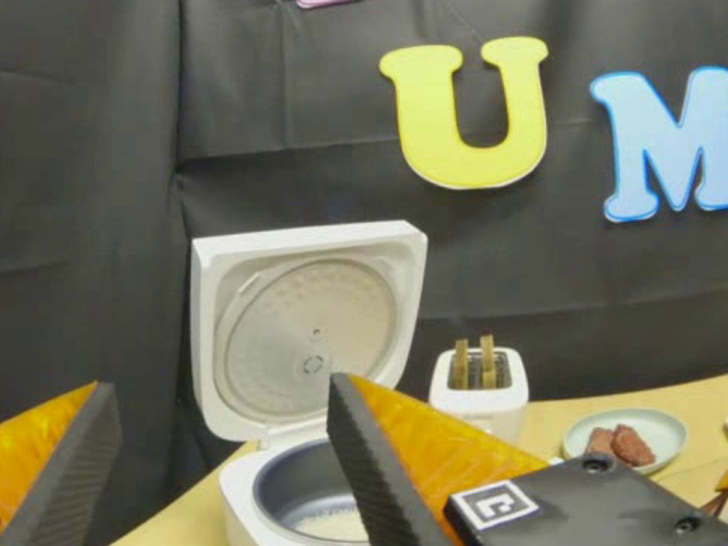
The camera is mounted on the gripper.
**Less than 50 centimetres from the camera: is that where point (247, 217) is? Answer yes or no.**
no

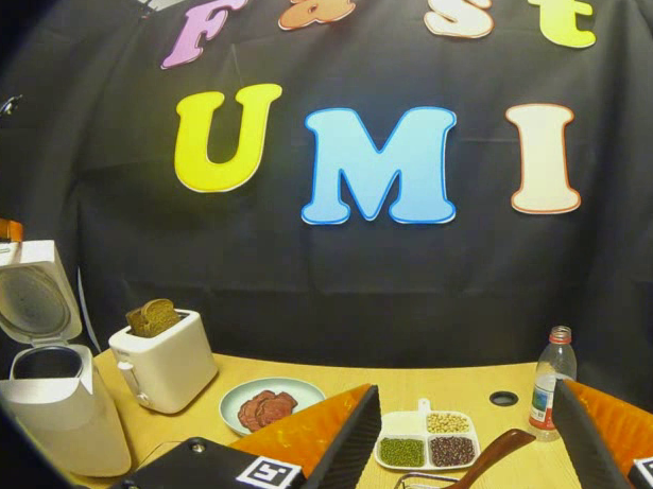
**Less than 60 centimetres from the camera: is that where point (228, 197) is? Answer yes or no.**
no

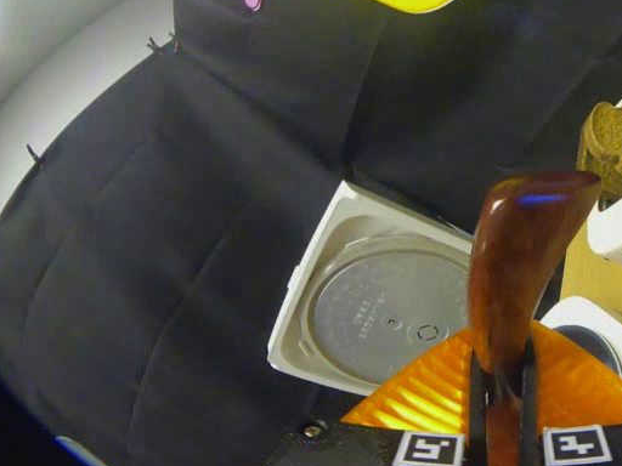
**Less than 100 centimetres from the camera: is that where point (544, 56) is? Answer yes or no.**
yes

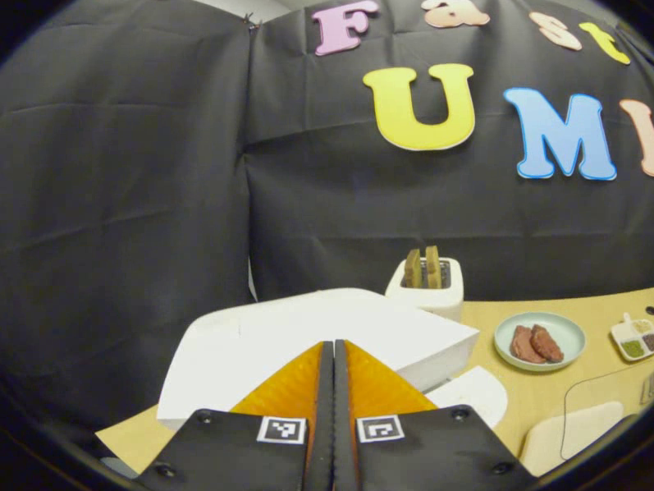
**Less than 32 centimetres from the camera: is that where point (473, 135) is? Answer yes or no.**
no

